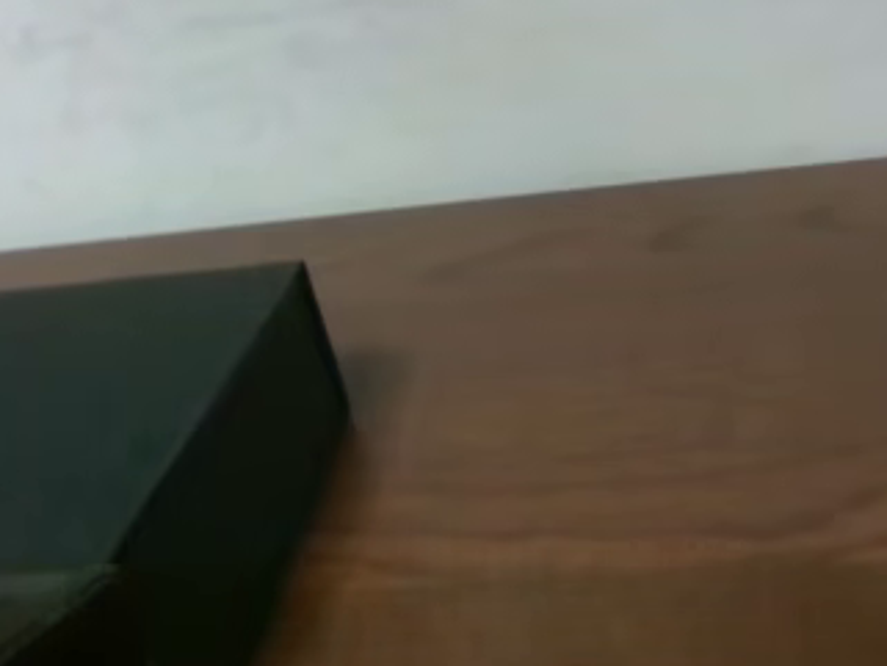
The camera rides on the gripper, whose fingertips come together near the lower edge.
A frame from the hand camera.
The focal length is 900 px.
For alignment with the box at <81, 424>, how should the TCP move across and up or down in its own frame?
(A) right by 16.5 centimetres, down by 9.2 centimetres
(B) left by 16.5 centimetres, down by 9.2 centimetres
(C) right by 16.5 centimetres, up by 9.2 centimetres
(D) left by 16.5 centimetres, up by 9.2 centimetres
B
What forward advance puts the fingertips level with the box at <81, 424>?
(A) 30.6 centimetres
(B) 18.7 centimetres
B
